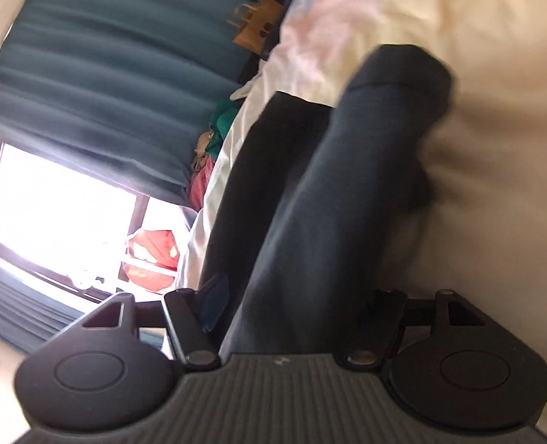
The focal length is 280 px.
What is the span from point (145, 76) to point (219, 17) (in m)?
0.561

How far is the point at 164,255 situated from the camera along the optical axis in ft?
4.191

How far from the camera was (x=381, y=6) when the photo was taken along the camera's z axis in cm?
18.8

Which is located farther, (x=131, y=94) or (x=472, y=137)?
(x=131, y=94)

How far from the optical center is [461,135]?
0.104 meters

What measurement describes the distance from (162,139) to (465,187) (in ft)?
4.993

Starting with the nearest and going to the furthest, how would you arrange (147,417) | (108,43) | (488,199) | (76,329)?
(147,417) → (76,329) → (488,199) → (108,43)

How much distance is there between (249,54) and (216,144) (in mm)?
683

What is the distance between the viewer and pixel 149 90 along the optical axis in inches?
51.21

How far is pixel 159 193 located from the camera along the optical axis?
50.13 inches

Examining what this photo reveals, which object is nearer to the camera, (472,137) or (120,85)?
(472,137)

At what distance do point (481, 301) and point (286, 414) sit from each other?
0.085 metres

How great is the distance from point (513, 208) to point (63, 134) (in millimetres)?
1738

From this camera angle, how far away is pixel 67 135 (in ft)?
3.832

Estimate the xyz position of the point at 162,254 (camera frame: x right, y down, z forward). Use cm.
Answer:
(-54.1, 16.1, 127.3)

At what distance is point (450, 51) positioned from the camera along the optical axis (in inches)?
4.52

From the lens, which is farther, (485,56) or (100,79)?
(100,79)

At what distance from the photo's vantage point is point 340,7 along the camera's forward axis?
27.0 cm

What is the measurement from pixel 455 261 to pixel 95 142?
5.216 ft

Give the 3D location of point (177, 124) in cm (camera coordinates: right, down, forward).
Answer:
(-53.2, -52.8, 139.0)

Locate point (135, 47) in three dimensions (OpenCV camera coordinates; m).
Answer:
(-0.789, -0.964, 1.177)

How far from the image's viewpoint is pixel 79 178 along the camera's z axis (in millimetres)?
1488

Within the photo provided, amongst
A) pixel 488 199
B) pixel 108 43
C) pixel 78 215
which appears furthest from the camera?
pixel 78 215
